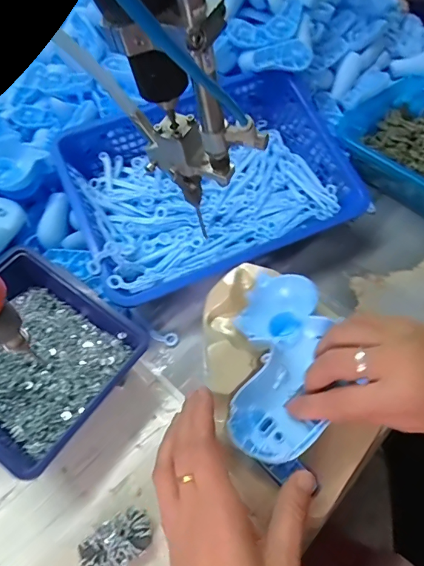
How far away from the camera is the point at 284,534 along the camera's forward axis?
0.787ft

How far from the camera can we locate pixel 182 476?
0.848 ft

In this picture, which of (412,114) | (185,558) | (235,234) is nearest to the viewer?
(185,558)

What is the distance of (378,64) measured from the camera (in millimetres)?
531

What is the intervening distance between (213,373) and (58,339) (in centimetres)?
15.4

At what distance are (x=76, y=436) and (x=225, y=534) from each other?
18.5 cm

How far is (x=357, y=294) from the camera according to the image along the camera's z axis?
42.5cm

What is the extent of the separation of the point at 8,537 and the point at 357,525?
0.81 m

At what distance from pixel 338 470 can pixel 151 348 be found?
20.0 cm

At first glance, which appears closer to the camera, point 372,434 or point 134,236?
point 372,434

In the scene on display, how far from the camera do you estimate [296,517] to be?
0.813 ft

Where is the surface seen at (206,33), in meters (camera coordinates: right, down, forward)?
(-0.002, -0.104, 0.168)

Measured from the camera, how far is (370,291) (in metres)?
0.43

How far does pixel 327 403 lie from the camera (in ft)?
0.90

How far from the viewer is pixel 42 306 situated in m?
0.39

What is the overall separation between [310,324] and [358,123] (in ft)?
1.08

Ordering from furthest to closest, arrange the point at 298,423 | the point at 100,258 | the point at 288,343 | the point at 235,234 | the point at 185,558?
the point at 235,234 → the point at 100,258 → the point at 288,343 → the point at 298,423 → the point at 185,558

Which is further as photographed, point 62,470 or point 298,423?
point 62,470

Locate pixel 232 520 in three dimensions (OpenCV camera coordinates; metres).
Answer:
(0.011, 0.133, 0.226)

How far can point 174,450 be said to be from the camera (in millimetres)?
273

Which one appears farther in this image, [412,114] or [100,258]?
[412,114]

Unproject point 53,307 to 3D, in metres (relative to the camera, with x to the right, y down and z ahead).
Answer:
(-0.155, 0.024, 0.393)

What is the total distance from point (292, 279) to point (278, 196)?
15.8cm
